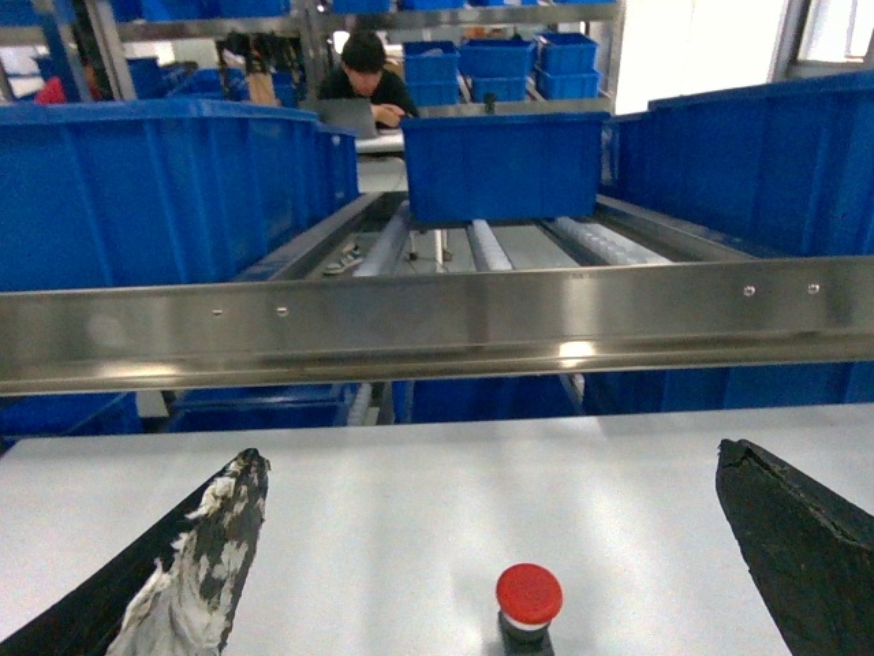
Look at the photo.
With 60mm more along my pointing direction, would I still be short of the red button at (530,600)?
Yep
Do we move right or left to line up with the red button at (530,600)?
right
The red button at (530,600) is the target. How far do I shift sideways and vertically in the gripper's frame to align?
39mm to the right and 218mm down
